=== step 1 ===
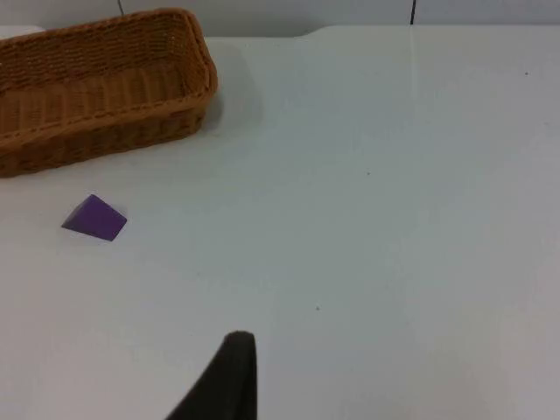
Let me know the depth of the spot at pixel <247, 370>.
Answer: approx. 3.7 inches
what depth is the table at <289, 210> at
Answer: approx. 20.5 inches
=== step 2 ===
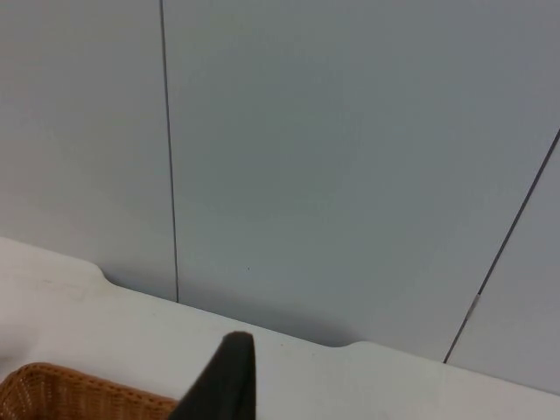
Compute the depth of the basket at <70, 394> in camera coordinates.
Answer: approx. 24.7 inches
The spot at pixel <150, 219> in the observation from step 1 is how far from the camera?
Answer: approx. 20.6 inches
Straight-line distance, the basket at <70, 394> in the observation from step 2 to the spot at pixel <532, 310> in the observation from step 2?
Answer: approx. 21.9 inches
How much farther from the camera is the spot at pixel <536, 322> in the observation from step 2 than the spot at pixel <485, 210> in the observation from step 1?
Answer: 6.0 inches
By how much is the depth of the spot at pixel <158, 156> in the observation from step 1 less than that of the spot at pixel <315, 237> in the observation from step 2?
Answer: 3.6 inches
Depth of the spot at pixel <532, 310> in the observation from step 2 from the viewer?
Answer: approx. 25.6 inches
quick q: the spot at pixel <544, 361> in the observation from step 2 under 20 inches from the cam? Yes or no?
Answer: no
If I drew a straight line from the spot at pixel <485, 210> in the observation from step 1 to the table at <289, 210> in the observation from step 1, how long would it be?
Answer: approx. 7.3 inches
